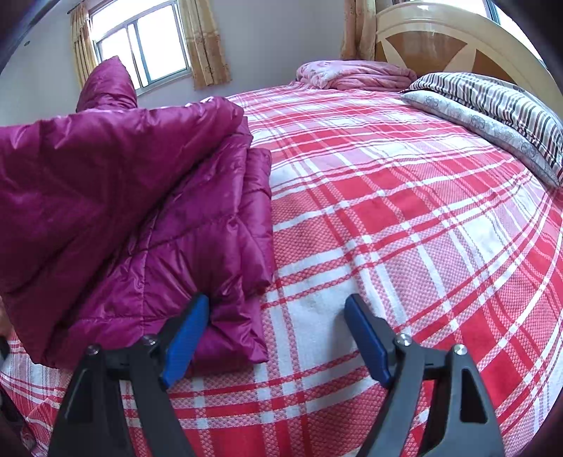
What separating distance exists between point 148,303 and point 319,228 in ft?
0.445

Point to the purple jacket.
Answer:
[140,211]

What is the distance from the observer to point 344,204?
177 mm

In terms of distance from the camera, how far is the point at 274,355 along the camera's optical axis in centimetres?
11.1

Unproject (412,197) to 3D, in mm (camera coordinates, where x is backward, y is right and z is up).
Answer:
(-167, 127, 39)

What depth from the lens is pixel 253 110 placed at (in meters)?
0.545

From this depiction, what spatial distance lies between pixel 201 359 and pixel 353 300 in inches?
3.55

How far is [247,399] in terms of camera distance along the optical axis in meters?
0.094

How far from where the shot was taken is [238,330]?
10.6 centimetres

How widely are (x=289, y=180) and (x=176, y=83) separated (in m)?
2.040

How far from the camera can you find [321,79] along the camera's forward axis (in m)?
0.700

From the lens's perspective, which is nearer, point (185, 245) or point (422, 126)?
point (185, 245)

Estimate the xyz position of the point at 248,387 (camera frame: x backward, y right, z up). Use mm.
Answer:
(-100, -15, -84)

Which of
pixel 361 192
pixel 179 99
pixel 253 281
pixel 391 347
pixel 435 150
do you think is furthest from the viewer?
pixel 179 99

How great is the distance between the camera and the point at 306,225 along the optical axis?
16.9cm

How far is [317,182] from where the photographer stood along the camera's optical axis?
20.8cm

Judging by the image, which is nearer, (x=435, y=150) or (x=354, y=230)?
(x=354, y=230)

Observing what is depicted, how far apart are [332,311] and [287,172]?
0.168 meters
